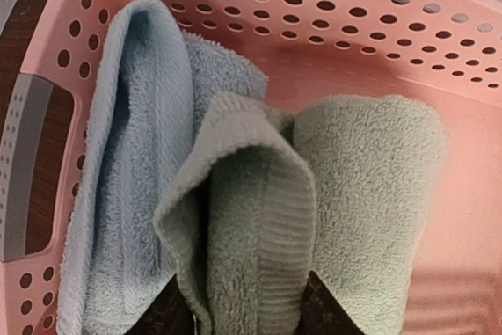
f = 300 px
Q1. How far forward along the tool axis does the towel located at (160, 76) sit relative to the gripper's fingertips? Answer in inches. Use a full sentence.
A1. To be level with the towel located at (160, 76), the gripper must still advance 1.8 in.

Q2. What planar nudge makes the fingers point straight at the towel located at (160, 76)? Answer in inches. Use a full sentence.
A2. The planar move that aligns the end effector with the towel located at (160, 76) is 1.3 in left and 2.4 in up.

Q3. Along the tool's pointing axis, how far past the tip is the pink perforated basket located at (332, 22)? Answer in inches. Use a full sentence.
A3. Ignoring sideways offset, the pink perforated basket is ahead of the fingertips along the approach axis by 3.2 in.

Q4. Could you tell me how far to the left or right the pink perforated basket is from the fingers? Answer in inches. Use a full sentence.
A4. The left/right gap between the gripper fingers and the pink perforated basket measures 1.7 in right.

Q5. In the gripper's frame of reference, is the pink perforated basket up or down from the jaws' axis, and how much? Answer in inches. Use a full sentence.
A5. The up/down offset of the pink perforated basket from the tool axis, in the gripper's own frame, is 3.2 in up.

